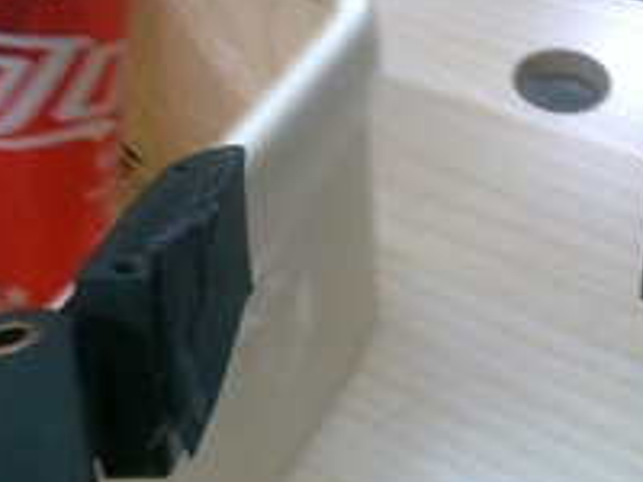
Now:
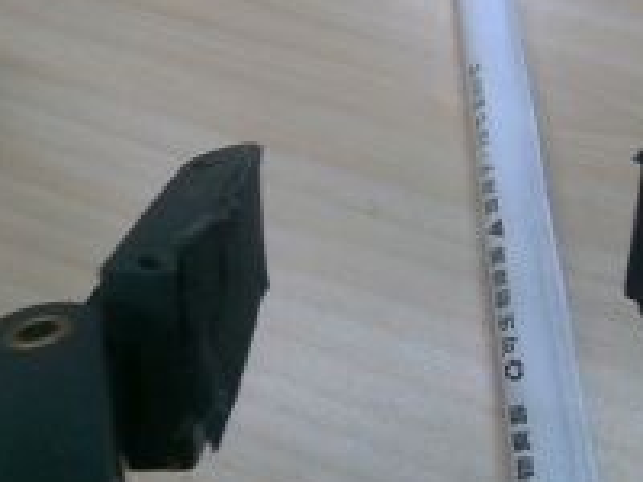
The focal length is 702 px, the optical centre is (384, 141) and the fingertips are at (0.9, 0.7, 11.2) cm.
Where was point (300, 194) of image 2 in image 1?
[616, 382]
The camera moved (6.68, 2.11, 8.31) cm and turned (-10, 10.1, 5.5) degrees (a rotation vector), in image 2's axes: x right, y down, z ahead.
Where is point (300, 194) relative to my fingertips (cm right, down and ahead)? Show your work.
In image 1: (616, 382)
Lens distortion: small
With the camera's turn undone = (616, 382) rotated by (10, -10.1, -5.5) degrees = (493, 229)
Disparity in x = 493 - 300 = 193 px
Pixels from centre = 493 - 384 = 109 px
Depth = (focal length · move right - pixels from centre · move ahead) / disparity = (702 · 6.68 - 109 · 8.31) / 193 = (4689.36 - 905.79) / 193 = 3783.57 / 193 = 19.6 cm
Right of the camera = (x - centre x) · depth / focal length = (300 - 384) · 19.6 / 702 = -2.3 cm
Down from the camera = (y - centre y) · depth / focal length = (194 - 141) · 19.6 / 702 = 1.5 cm
Offset = (right, down, depth) - fingertips = (-2.3, 1.5, 19.6) - (0.9, 0.7, 11.2) = (-3.2, 0.8, 8.4) cm
Between the fingers? no
